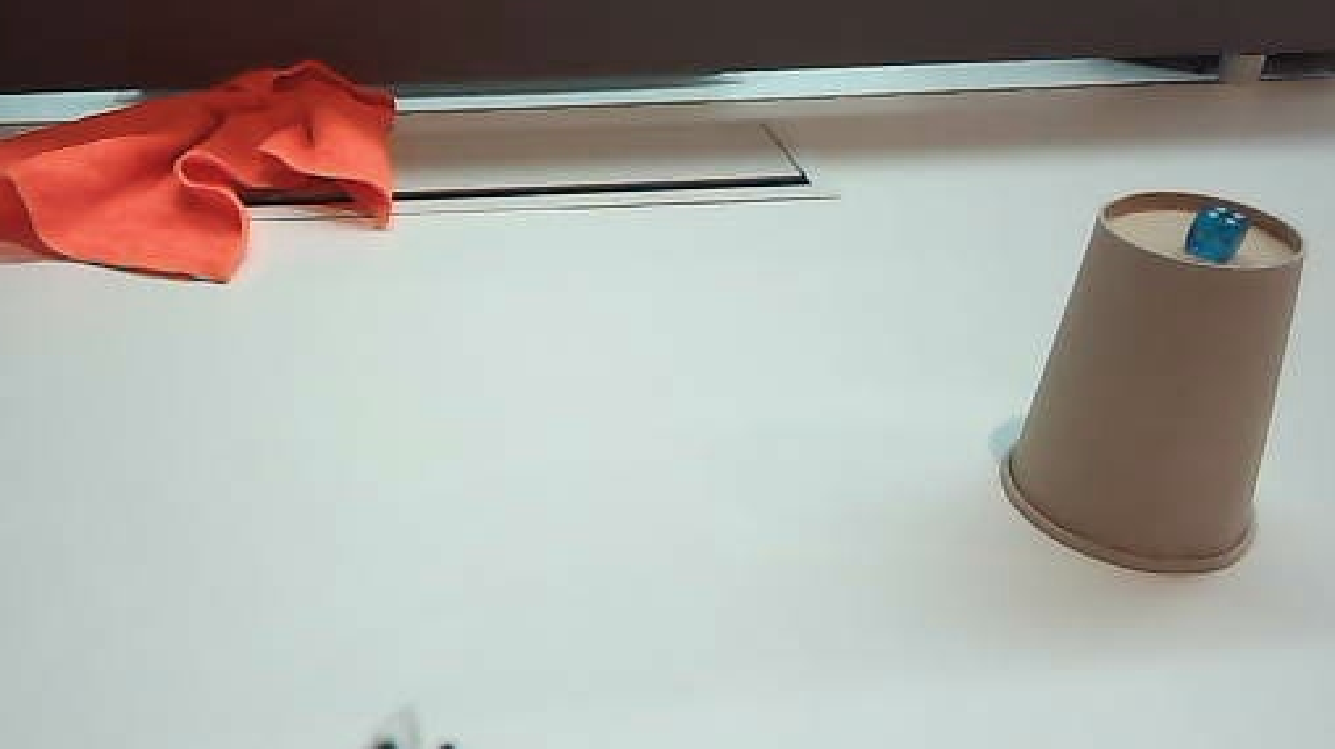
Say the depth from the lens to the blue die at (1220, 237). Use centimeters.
33
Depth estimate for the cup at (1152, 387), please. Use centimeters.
33
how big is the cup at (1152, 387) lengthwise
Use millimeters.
112
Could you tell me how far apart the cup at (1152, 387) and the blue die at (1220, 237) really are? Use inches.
2
